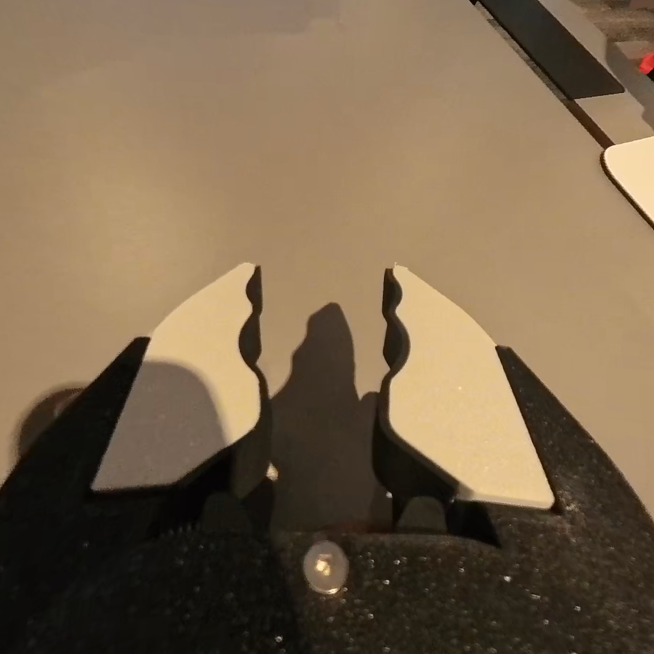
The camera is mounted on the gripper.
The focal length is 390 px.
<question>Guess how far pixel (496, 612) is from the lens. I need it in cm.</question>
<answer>It's 4.8 centimeters away.</answer>
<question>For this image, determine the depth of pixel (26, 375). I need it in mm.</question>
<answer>Pixel (26, 375) sits about 141 millimeters away.</answer>
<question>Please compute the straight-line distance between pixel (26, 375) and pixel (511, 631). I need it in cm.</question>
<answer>That's roughly 16.0 centimeters.</answer>
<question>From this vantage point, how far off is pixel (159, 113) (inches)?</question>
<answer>Estimated at 7.9 inches.</answer>
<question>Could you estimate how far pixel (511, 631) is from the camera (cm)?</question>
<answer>It's 4.7 centimeters away.</answer>
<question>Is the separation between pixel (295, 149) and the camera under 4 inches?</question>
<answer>nope</answer>
